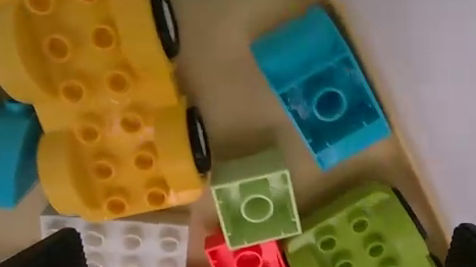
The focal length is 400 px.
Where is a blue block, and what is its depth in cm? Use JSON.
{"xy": [323, 89], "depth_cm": 15.3}
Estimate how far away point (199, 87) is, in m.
0.169
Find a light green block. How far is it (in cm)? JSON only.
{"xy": [257, 206], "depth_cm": 16.9}
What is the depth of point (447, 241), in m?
0.210
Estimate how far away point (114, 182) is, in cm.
15.6
